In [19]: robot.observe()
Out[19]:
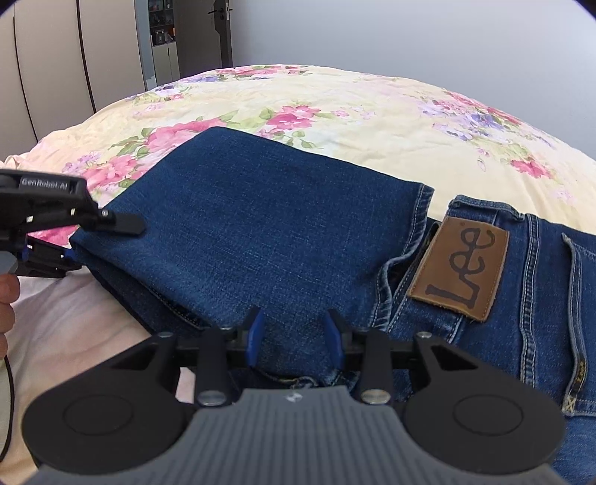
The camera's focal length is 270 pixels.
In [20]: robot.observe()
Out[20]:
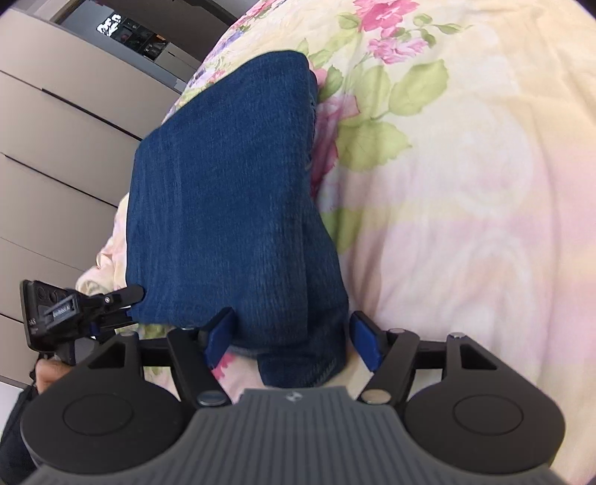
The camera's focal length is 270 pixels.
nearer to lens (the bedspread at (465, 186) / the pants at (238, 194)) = The bedspread.
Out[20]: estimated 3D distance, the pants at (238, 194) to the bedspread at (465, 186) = 11.4 cm.
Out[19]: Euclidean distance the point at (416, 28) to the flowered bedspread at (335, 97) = 149.7 cm.
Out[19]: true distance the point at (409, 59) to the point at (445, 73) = 25.8 cm.
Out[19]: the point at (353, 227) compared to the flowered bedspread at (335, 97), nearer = The point at (353, 227).
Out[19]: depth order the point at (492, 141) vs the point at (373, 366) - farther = The point at (492, 141).
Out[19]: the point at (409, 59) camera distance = 140.6 cm.
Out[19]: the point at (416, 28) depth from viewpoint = 123.8 cm.
